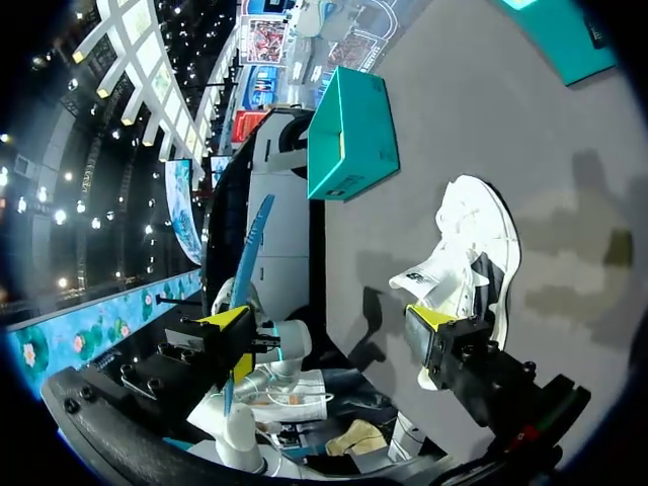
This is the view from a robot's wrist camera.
Operator: Depth reading at pixel <274, 216>?
Robot: About 263 centimetres.
Operator: Depth reading at pixel <302, 308>?
Robot: About 261 centimetres.
Operator: Depth reading at pixel <419, 160>?
Robot: About 39 centimetres.
Operator: Depth reading at pixel <480, 172>?
Robot: About 26 centimetres.
Operator: Depth reading at pixel <241, 188>?
Robot: About 259 centimetres.
Operator: Depth reading at pixel <176, 148>?
Robot: About 548 centimetres.
